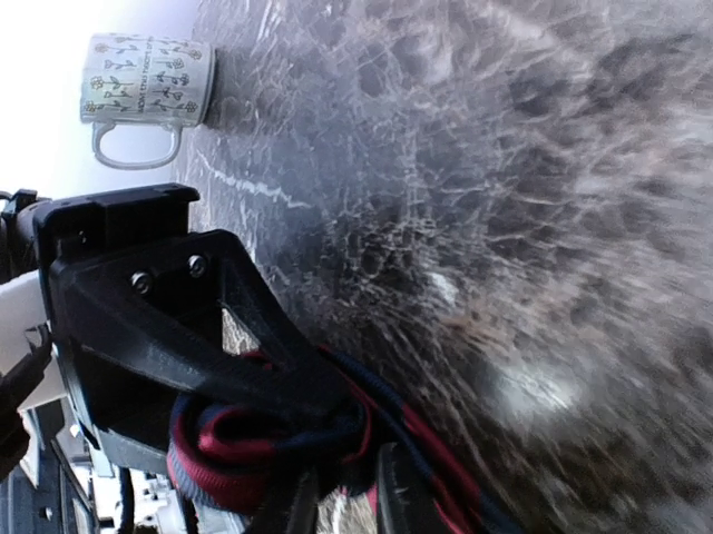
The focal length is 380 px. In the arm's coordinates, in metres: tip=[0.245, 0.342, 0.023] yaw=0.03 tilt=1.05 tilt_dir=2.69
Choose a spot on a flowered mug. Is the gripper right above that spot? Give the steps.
Flowered mug: at (139, 80)
Going straight down, the gripper lands at: (347, 461)
Error right in the picture ≈ -0.237 m
Error up in the picture ≈ 0.203 m
Picture right, in the arm's axes = (cos(yaw), sin(yaw)) = (cos(0.03), sin(0.03)) = (1.000, 0.030)
Picture up, in the arm's axes = (-sin(yaw), cos(yaw)) = (-0.030, 1.000)
Move = error right * picture right + error up * picture up = -0.237 * (1.000, 0.030) + 0.203 * (-0.030, 1.000) = (-0.243, 0.196) m
New position = tip + move = (0.245, 0.342) + (-0.243, 0.196) = (0.002, 0.538) m
Length of the move = sqrt((-0.243)^2 + 0.196^2) = 0.312 m
Lined up (within 0.02 m)? 0.312 >= 0.02, so no
